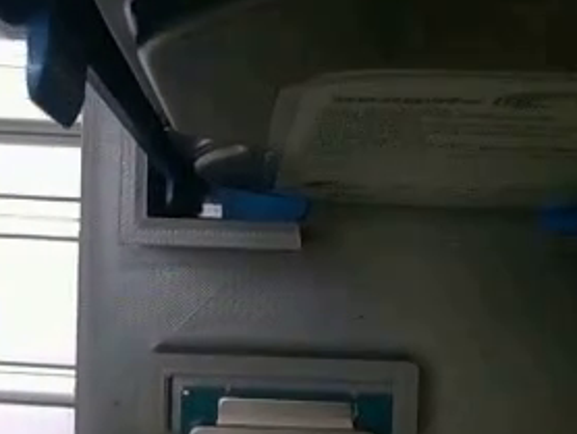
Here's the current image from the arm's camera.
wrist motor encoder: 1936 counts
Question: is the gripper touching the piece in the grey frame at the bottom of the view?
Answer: No, the gripper isn't touching that piece.

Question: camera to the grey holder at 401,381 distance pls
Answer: 0.175 m

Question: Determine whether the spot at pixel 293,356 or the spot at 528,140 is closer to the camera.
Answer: the spot at 528,140

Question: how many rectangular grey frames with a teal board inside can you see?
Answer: Just one

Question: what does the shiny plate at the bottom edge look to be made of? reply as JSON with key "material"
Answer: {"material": "metal"}

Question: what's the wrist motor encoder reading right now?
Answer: The wrist motor encoder reads 1936 counts.

